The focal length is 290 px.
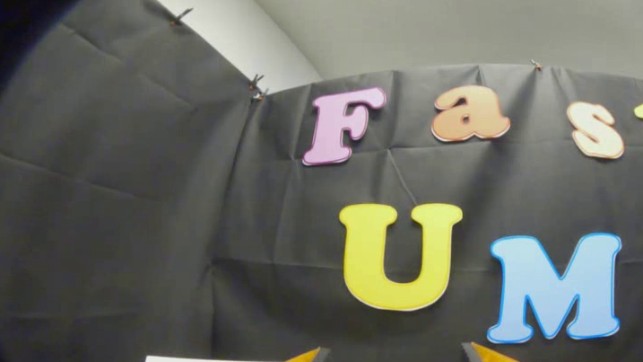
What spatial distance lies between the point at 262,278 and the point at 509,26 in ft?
7.559

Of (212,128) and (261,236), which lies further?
(212,128)

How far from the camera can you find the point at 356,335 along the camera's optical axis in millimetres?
656

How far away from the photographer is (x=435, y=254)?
65.3 centimetres

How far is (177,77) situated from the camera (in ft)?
2.896

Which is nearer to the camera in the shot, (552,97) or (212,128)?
(552,97)

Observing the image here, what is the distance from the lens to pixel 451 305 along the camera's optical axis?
0.580 meters

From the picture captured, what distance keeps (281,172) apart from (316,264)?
397 mm

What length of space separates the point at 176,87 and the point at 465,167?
1003 mm

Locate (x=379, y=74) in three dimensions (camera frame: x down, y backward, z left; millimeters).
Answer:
(-487, -1053, -203)

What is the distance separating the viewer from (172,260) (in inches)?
31.91

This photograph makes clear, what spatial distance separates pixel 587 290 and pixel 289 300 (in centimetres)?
83.4

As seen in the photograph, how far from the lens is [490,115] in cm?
75.0

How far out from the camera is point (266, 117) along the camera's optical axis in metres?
1.198

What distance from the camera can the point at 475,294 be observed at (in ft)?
1.848

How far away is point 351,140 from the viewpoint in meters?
0.958

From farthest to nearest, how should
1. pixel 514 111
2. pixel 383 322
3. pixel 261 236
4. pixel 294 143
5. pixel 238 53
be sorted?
pixel 238 53 > pixel 294 143 > pixel 261 236 > pixel 514 111 > pixel 383 322

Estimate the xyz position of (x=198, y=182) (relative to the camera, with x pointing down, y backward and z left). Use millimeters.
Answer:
(-9, -971, 446)

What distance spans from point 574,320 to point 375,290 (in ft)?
1.774

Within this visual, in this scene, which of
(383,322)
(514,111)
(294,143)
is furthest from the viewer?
(294,143)

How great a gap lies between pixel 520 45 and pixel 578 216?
6.197 feet

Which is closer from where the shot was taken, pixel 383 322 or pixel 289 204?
pixel 383 322

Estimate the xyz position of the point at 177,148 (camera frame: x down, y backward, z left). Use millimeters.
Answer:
(-143, -904, 506)
